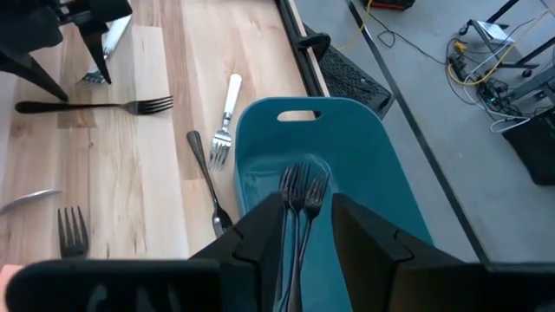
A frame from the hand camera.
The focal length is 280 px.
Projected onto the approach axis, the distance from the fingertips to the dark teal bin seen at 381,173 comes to 0.224 meters.
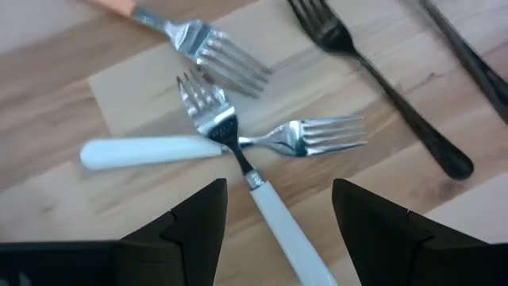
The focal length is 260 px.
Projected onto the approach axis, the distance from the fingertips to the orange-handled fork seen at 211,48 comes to 0.078 meters.
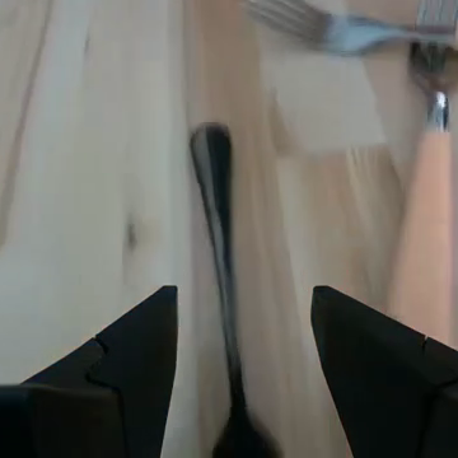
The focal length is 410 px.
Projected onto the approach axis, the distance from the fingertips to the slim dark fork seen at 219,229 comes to 0.044 meters.
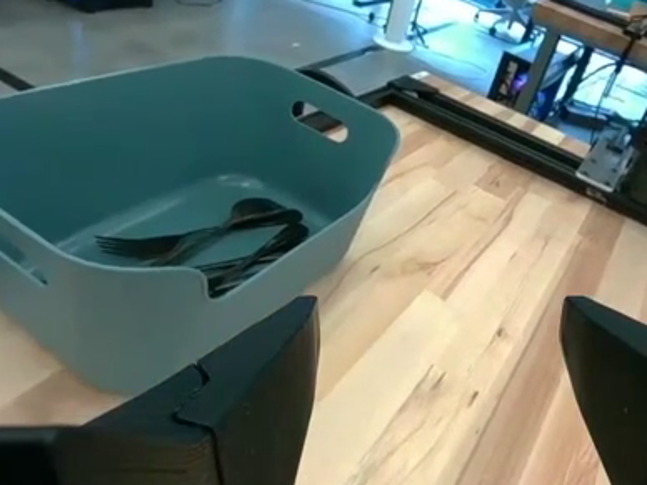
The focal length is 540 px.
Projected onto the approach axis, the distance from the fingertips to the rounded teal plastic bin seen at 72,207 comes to 0.267 meters.
